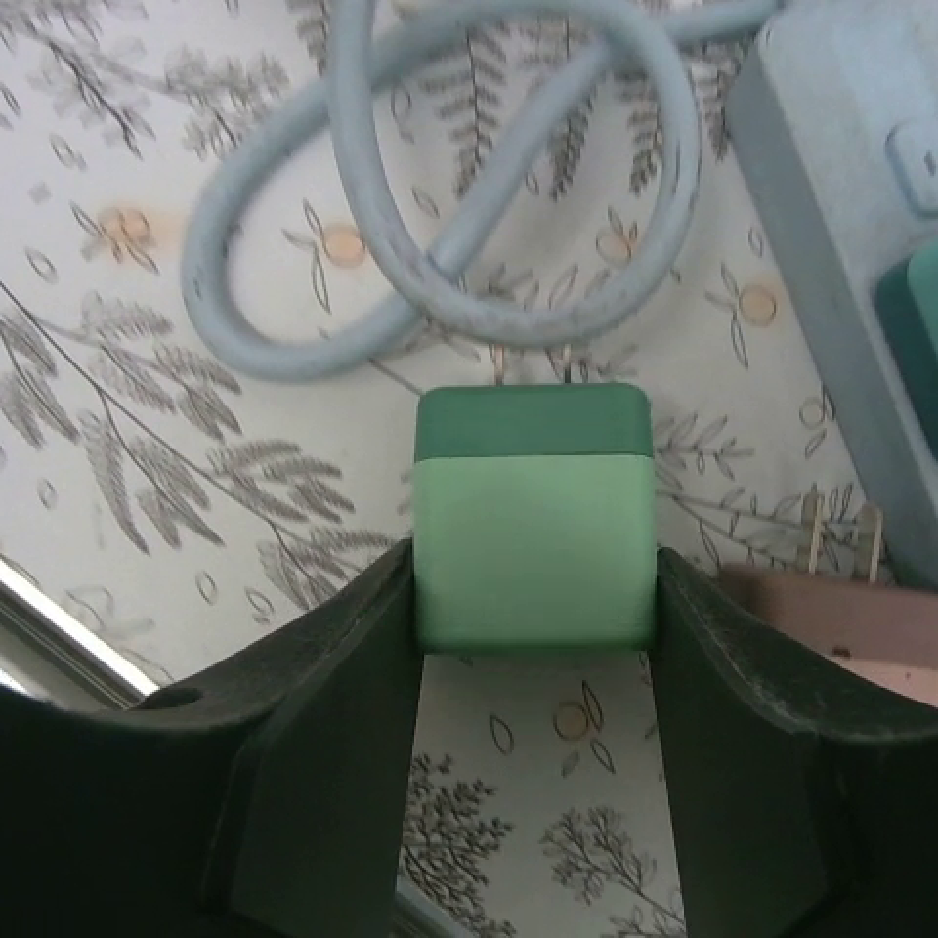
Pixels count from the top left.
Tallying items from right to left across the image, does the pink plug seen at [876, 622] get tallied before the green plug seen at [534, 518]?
yes
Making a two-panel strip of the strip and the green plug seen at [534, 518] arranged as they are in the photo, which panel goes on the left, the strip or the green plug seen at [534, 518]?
the green plug
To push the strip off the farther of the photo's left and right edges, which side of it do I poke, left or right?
right
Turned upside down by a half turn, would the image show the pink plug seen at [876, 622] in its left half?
yes
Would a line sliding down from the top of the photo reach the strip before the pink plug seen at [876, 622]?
yes
